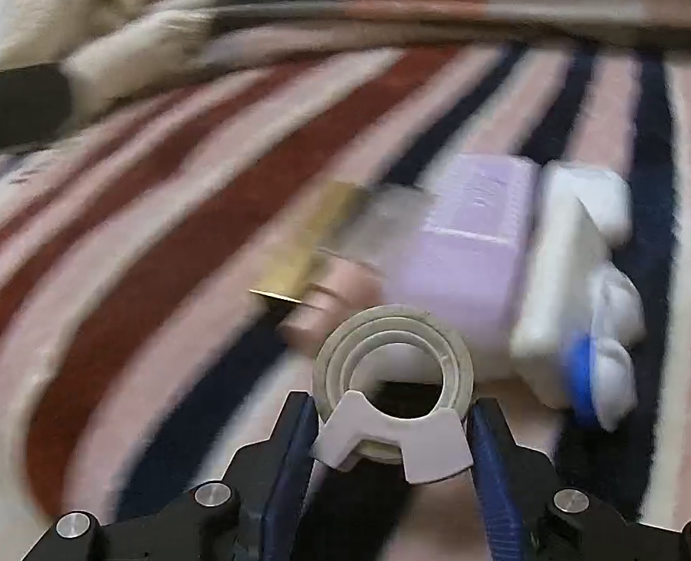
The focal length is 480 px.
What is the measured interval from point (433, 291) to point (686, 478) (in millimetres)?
101

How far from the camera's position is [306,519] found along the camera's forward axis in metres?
0.13

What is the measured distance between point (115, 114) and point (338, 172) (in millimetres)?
464

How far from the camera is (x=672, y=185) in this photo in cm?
20.4

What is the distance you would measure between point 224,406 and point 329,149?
0.20 metres

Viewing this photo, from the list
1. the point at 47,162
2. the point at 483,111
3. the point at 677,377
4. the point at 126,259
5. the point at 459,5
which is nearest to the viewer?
the point at 677,377

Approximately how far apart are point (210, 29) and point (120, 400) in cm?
53.8

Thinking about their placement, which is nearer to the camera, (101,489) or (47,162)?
(101,489)

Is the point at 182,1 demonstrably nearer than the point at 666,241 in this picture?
No

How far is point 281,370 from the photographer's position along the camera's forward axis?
0.18 meters

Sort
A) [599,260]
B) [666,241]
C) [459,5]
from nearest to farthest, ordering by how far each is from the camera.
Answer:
[599,260]
[666,241]
[459,5]

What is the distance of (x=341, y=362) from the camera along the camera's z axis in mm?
122

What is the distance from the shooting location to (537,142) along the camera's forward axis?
0.864 ft

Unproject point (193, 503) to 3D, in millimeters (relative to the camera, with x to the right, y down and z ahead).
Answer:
(-28, 39, 75)

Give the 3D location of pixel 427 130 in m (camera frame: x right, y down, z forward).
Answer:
(0.054, -0.101, 0.305)

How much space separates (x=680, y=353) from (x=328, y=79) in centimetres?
40.0

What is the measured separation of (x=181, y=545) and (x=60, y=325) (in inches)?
9.05

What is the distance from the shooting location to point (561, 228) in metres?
0.16

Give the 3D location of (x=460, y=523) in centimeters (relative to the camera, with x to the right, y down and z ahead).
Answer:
(3.2, 7.0, 12.1)

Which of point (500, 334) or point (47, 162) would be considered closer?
point (500, 334)

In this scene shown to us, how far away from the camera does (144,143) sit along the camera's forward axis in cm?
43.2

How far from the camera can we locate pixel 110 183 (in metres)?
0.38

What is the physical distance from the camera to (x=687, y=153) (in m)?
0.22
